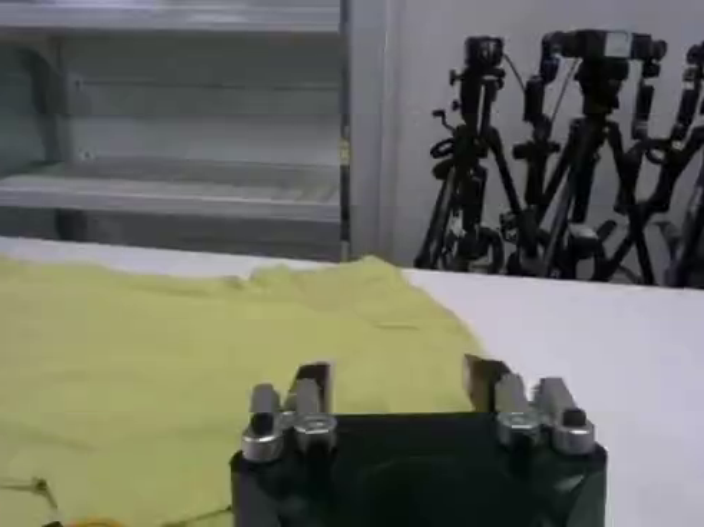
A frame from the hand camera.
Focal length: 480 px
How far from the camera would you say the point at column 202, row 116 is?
~136.7 centimetres
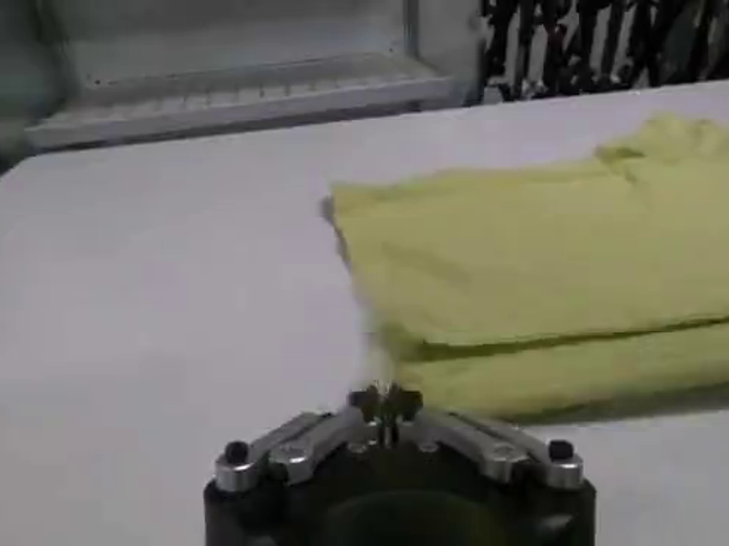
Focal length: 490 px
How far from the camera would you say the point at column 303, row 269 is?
~34.3 centimetres
